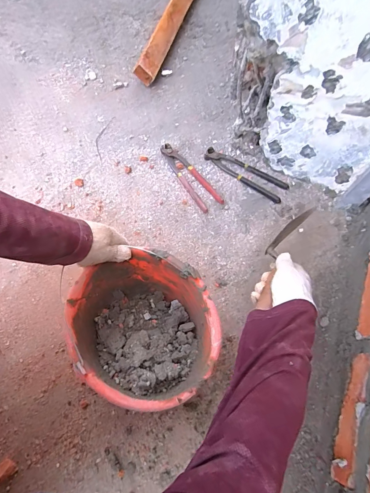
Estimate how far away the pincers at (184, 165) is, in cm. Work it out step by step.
Opposite edges: (167, 143), (220, 204)
Actual span: about 20.0 cm
Apparent span = sqrt((220 - 167)^2 + (204 - 143)^2) = 81 px
Focal length: about 290 px
Distance = focal length * actual span / apparent span = 290 * 20.0 / 81 = 71.6 cm
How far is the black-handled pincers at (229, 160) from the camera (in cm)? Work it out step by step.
Opposite edges: (203, 156), (280, 198)
Actual span: about 21.6 cm
Apparent span = sqrt((280 - 203)^2 + (198 - 156)^2) = 88 px
Distance = focal length * actual span / apparent span = 290 * 21.6 / 88 = 71.2 cm
